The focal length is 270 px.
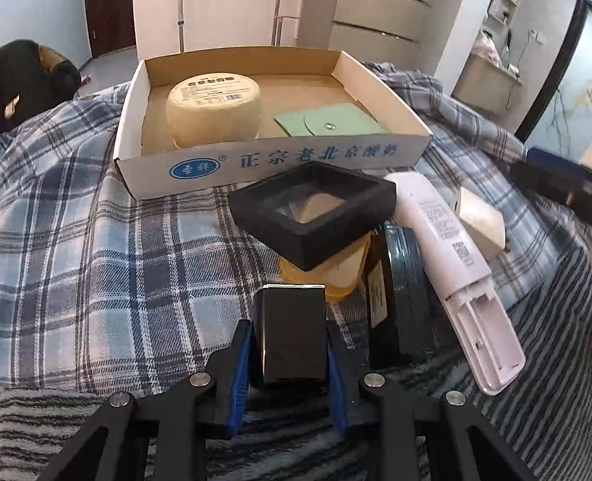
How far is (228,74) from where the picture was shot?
0.182 m

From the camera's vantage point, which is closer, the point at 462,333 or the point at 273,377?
the point at 273,377

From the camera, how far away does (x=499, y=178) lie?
0.877ft

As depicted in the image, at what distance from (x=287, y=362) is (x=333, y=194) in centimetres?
10.2

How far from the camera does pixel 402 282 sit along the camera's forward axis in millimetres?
116

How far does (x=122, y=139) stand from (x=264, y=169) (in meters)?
0.098

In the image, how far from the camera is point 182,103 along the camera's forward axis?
0.494ft

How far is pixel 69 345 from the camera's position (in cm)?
10.0

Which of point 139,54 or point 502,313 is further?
point 139,54

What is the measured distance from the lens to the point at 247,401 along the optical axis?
94 millimetres

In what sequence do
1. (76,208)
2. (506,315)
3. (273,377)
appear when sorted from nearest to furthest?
(273,377) → (506,315) → (76,208)

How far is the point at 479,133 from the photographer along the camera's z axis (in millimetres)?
279

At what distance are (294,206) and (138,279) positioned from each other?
9.6 centimetres

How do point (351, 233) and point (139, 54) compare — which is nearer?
point (351, 233)

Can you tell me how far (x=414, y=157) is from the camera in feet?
0.719

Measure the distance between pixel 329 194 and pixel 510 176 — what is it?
0.292 meters

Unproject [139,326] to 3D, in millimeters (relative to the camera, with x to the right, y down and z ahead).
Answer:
(-78, 42, 115)

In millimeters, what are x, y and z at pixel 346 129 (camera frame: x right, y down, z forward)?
(46, -101, 232)

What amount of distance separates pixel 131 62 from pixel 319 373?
350.2 centimetres

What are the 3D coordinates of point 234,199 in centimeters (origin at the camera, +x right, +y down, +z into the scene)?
(-3.4, -2.3, 14.6)

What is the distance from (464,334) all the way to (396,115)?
207 millimetres

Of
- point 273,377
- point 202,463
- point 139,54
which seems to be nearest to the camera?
point 202,463

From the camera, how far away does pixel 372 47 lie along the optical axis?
106.2 cm
